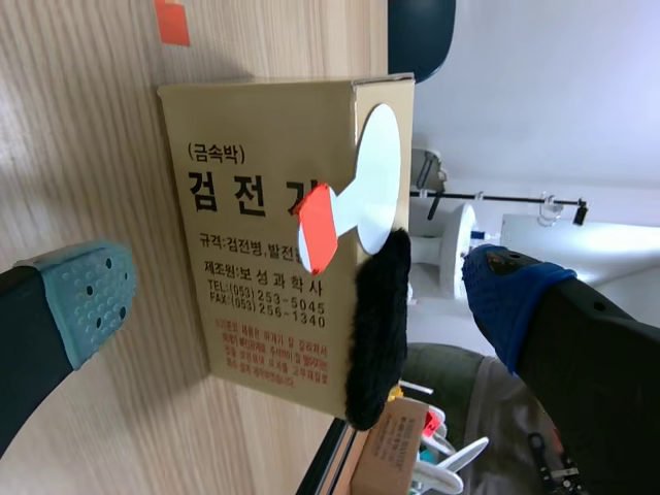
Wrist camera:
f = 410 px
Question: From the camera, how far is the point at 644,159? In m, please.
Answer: 1.891 m

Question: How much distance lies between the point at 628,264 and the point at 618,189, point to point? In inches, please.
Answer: 17.6 in

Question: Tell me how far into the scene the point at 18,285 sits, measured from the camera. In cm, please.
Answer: 7.4 cm

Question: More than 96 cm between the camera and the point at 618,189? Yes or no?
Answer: yes

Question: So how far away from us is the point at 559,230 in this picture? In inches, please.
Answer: 93.6 in

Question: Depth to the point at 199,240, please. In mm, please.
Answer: 217 mm

